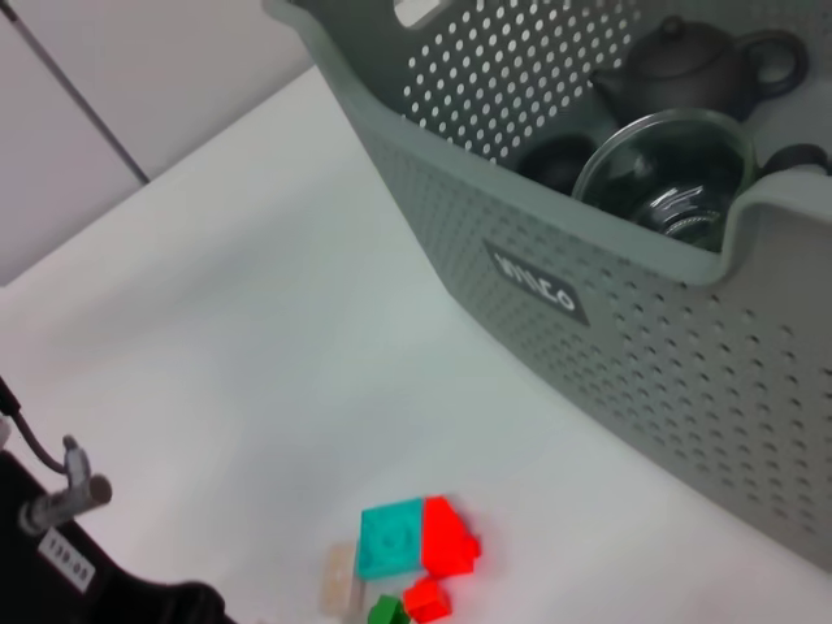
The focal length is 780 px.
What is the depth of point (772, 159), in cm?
30.7
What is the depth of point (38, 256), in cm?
73.0
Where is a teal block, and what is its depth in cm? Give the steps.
Position in the image: (391, 527)
Endpoints: (389, 575), (390, 505)
Apparent size = √((390 - 389)² + (575 - 505)²) = 70 px
True size ≈ 3.1 cm
Distance = focal length · true size / apparent size = 780 · 3.1 / 70 = 34.5 cm
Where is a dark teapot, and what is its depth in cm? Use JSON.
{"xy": [689, 64], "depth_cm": 42.8}
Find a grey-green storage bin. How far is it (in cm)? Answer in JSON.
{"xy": [694, 351], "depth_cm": 23.0}
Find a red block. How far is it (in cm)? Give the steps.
Position in the image: (449, 546)
Endpoints: (451, 506), (451, 575)
Apparent size = 575 - 506 = 69 px
True size ≈ 2.8 cm
Distance = focal length · true size / apparent size = 780 · 2.8 / 69 = 31.7 cm
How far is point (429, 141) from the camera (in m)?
0.279
